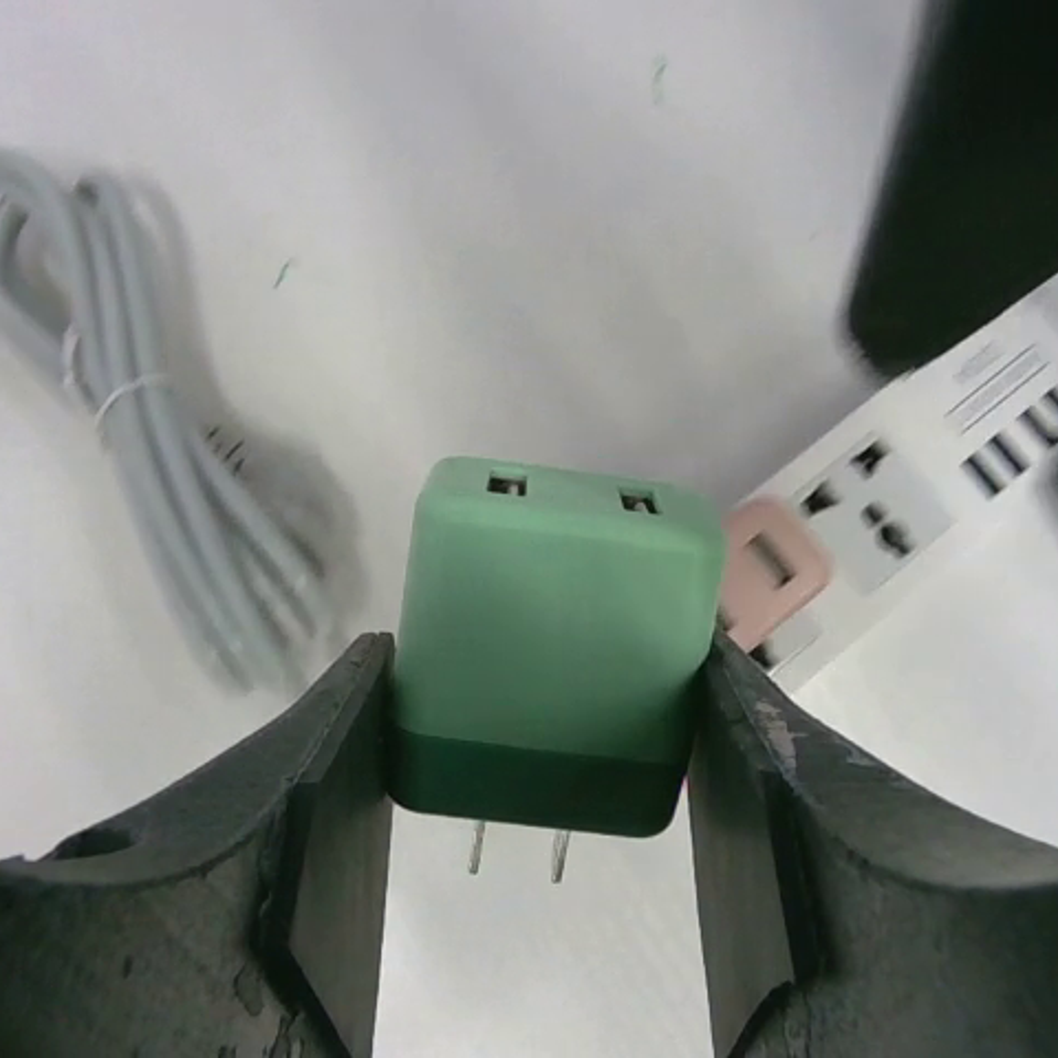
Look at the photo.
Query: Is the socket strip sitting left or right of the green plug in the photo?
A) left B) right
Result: B
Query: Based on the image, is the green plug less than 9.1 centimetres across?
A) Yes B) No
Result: A
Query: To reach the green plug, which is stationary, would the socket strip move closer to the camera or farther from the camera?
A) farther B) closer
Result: B
